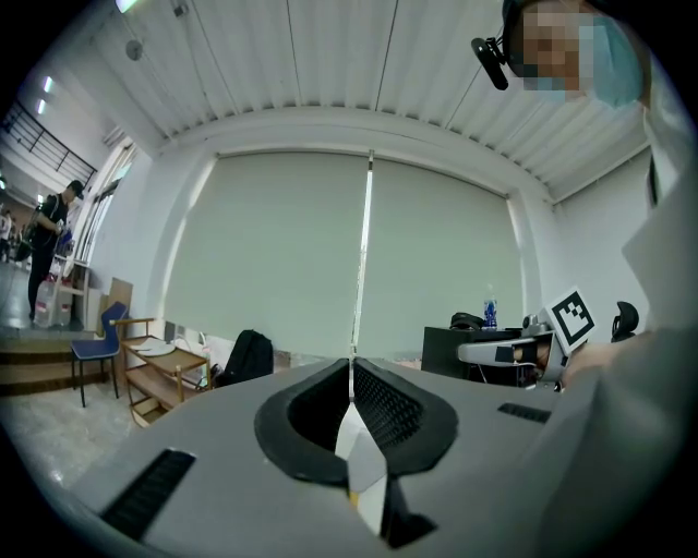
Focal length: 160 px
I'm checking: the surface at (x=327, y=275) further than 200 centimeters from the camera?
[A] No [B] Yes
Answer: A
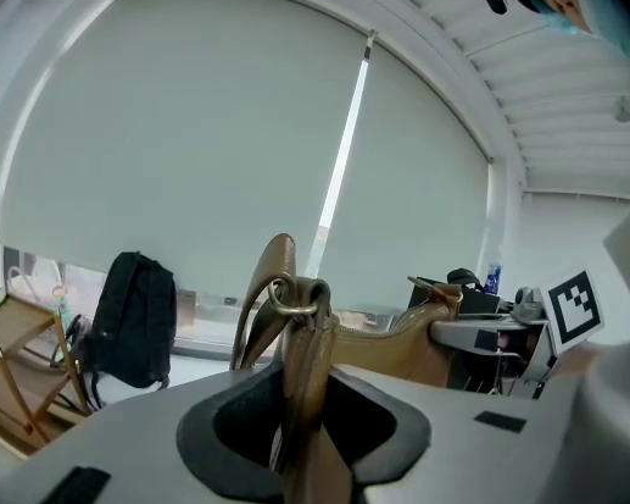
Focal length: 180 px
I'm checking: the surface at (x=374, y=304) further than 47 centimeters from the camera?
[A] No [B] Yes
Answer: B
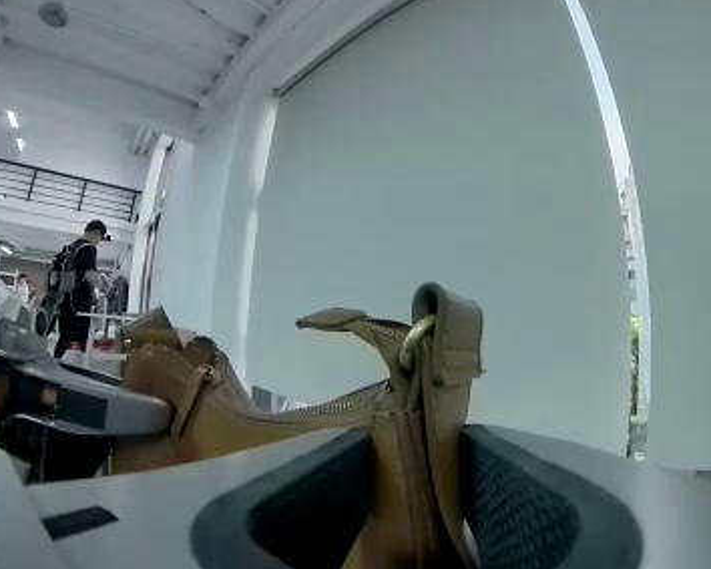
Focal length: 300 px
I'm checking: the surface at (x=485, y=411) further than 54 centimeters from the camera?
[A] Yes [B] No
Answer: A
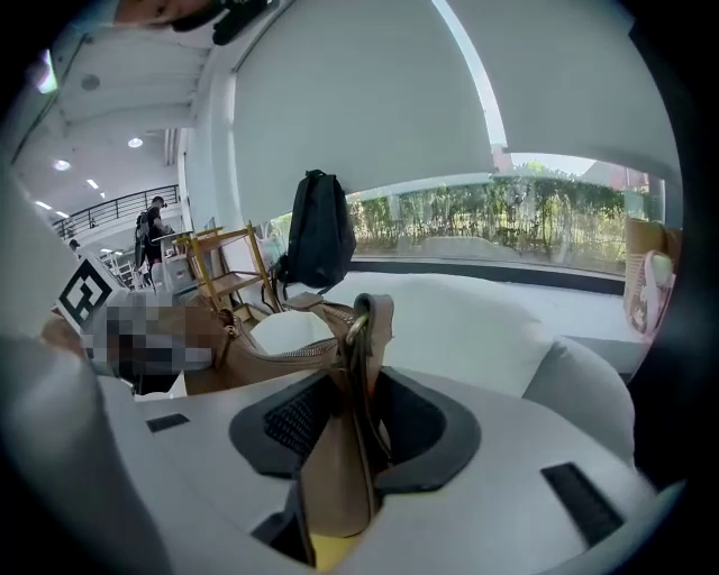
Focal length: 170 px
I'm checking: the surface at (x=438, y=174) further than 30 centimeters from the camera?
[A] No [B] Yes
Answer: B
